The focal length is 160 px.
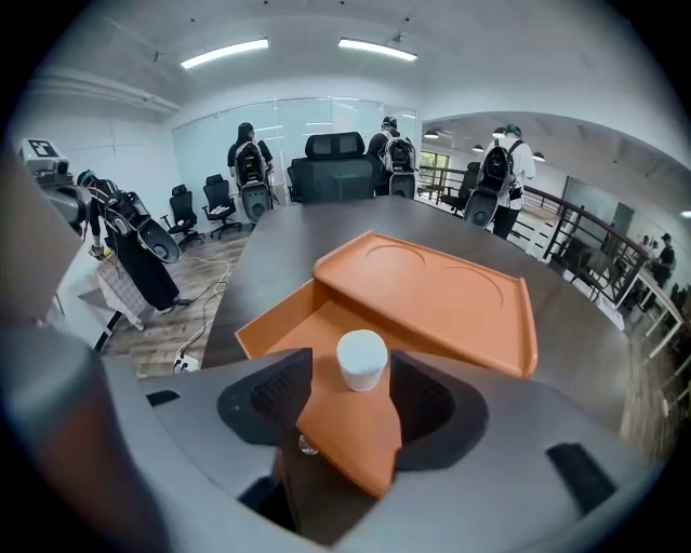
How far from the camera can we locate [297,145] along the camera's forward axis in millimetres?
2713

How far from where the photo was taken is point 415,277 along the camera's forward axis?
7.66 inches

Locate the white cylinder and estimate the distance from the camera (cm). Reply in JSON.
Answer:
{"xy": [361, 358], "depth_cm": 12.6}

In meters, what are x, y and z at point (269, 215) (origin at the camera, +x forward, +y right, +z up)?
(0.711, -0.360, 0.290)

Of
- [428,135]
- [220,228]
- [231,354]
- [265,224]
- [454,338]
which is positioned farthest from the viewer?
[428,135]

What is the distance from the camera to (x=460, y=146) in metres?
4.328

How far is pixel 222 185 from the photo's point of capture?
8.262 ft

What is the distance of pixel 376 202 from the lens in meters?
0.797

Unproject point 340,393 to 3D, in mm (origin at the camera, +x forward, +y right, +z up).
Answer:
(150, -6, -122)

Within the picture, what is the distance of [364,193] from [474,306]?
96.7 cm

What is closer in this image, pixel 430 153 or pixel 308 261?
pixel 308 261

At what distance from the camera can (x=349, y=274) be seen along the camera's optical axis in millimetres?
205

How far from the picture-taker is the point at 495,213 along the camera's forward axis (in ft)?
3.886

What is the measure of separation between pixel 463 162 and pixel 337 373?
25.419 feet

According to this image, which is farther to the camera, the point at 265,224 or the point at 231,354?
the point at 265,224

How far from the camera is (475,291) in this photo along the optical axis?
0.547ft

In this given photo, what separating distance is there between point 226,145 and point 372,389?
4163 millimetres

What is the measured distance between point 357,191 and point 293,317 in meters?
0.939
